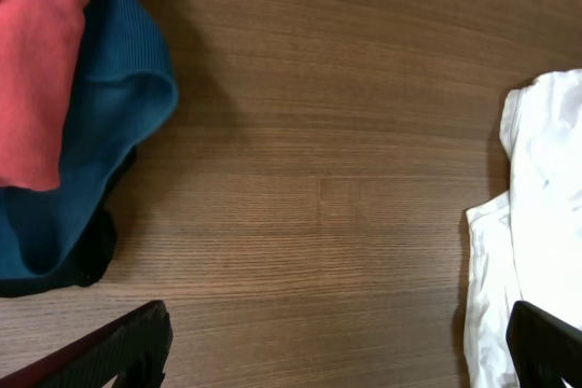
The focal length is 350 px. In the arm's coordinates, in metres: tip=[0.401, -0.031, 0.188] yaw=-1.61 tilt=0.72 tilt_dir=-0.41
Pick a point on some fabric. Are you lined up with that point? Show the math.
Fabric: at (38, 25)
Where the gripper would land if it went straight down: (265, 283)
Gap right in the image ≈ -0.118 m
Gap up in the image ≈ 0.117 m
Image right, in the arm's axes = (cos(yaw), sin(yaw)) = (cos(-1.61), sin(-1.61)) = (-0.039, -0.999)
Image up, in the arm's axes = (-sin(yaw), cos(yaw)) = (0.999, -0.039)
Move = gap right × image right + gap up × image up = -0.118 × (-0.039, -0.999) + 0.117 × (0.999, -0.039) = (0.121, 0.113) m
Goal = tip + move = (0.401, -0.031) + (0.121, 0.113) = (0.522, 0.082) m
Length of the move = √(0.121² + 0.113²) = 0.166 m
Lined up (within 0.02 m)? 0.166 ≥ 0.02, so no
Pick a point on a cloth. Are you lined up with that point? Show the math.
Cloth: at (580, 235)
Where the gripper would land if it went straight down: (265, 283)
Gap right in the image ≈ 0.354 m
Gap up in the image ≈ 0.051 m
Image right, in the arm's axes = (cos(yaw), sin(yaw)) = (cos(-1.61), sin(-1.61)) = (-0.039, -0.999)
Image up, in the arm's axes = (-sin(yaw), cos(yaw)) = (0.999, -0.039)
Move = gap right × image right + gap up × image up = 0.354 × (-0.039, -0.999) + 0.051 × (0.999, -0.039) = (0.037, -0.356) m
Goal = tip + move = (0.401, -0.031) + (0.037, -0.356) = (0.438, -0.387) m
Length of the move = √(0.037² + (-0.356)²) = 0.358 m
Lined up (within 0.02 m)? 0.358 ≥ 0.02, so no
